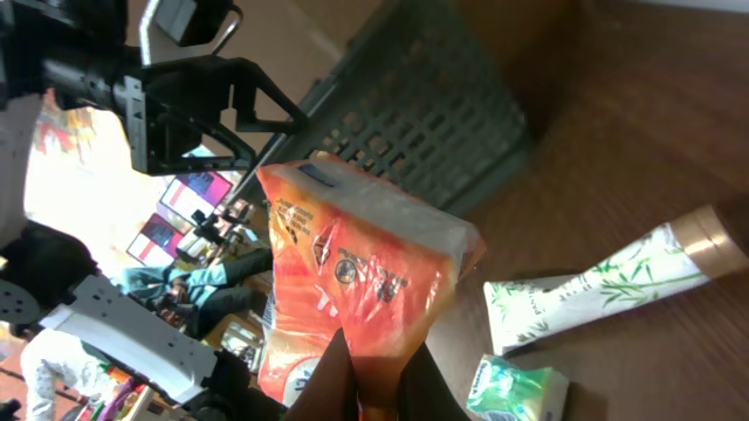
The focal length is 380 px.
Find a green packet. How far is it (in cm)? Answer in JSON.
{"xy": [516, 395], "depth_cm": 30.1}
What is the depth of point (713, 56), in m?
0.409
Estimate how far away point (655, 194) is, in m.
0.357
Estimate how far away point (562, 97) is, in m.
0.580
